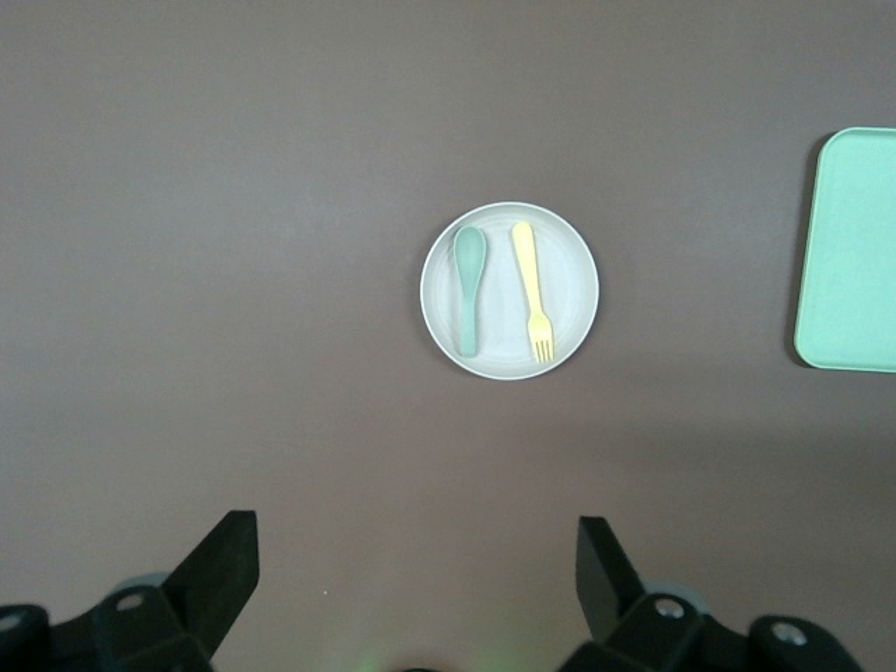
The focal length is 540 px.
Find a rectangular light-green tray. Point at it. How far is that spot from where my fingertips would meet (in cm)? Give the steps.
Where the fingertips would meet: pixel (418, 547), depth ≈ 16.4 cm
Rectangular light-green tray: pixel (849, 252), depth ≈ 60.2 cm
Ahead = object depth - fingertip depth = 60.2 - 16.4 = 43.8 cm
Right of the fingertips ≈ 45.5 cm
Down from the fingertips ≈ -16.2 cm
Total distance = √(ahead² + right² + down²) = √(43.8² + 45.5² + (-16.2)²) = 65.2 cm
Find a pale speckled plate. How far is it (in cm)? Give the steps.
Position in the image: (510, 293)
Edges: (420, 291), (599, 291)
Size in the image = 599 - 420 = 179 px
True size ≈ 20.4 cm
Distance from the camera = focal length × true size / size in the image = 540 × 20.4 / 179 = 61.5 cm
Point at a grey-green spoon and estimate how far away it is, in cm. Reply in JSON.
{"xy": [469, 286], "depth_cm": 62.4}
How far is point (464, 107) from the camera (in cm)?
61.1
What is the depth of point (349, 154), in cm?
62.2
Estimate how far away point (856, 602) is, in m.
0.66
